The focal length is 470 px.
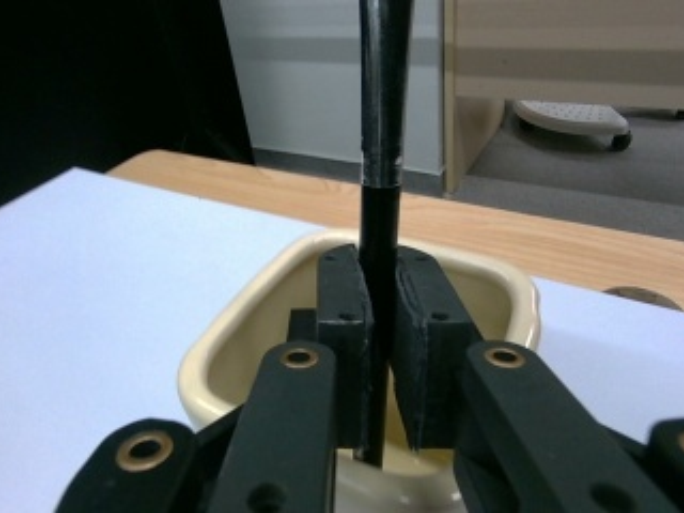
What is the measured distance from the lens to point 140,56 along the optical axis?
4.171ft

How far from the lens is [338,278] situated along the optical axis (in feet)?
0.300

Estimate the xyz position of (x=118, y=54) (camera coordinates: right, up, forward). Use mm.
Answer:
(-597, 540, 1223)

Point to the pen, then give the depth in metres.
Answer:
(377, 129), 0.082 metres

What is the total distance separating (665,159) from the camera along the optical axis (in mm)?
1510

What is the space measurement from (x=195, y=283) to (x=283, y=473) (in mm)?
291

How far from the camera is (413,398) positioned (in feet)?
0.265

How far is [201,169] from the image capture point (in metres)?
0.512

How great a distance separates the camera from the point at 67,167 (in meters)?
1.185

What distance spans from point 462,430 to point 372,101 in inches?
2.22

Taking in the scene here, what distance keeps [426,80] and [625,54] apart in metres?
0.480

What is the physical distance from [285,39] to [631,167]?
1.171m

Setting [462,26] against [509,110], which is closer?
[462,26]

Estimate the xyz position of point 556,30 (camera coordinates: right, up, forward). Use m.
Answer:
(0.514, 0.540, 1.114)

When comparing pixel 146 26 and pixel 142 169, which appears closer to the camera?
pixel 142 169

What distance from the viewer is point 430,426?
8.0 centimetres

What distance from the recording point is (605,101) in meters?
1.155

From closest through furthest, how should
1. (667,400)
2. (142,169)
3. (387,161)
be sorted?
(387,161)
(667,400)
(142,169)

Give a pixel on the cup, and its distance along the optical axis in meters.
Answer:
(234, 355), 0.132 meters
